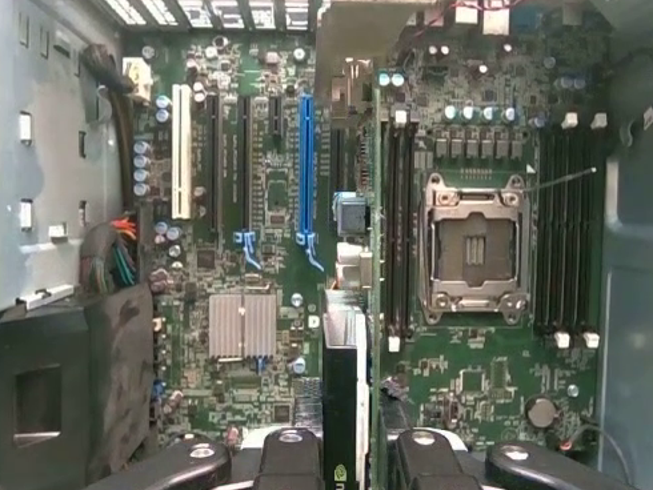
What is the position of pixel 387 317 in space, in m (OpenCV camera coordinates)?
(0.041, 0.049, 0.359)

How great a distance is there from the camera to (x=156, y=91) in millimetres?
343

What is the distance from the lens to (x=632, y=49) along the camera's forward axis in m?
0.330

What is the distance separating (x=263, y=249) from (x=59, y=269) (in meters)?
0.131

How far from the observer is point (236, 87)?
0.347m

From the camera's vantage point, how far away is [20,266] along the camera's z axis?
0.739 feet

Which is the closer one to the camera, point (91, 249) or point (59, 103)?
point (59, 103)

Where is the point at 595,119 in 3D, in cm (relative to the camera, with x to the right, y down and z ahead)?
(17.8, -8.3, 34.4)

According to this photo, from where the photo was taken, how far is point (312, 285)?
0.358 meters

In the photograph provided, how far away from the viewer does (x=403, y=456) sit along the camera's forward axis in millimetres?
102

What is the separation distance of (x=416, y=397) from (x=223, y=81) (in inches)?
9.95

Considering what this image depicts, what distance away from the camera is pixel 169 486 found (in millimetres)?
88

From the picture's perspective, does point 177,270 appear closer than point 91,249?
No

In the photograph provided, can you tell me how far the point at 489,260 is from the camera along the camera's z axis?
361 mm

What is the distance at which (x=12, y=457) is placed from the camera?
0.214m

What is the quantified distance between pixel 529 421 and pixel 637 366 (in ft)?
0.268

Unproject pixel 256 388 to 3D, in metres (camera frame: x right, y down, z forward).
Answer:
(-0.048, 0.098, 0.361)

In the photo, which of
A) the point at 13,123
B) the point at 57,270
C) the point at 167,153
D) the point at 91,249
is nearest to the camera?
the point at 13,123

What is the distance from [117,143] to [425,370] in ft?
0.846

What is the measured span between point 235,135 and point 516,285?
0.218 meters

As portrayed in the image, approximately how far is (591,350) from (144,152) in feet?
1.104

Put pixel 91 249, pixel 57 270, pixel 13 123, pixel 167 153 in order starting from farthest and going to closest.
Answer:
1. pixel 167 153
2. pixel 91 249
3. pixel 57 270
4. pixel 13 123

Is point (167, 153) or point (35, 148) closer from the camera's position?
point (35, 148)
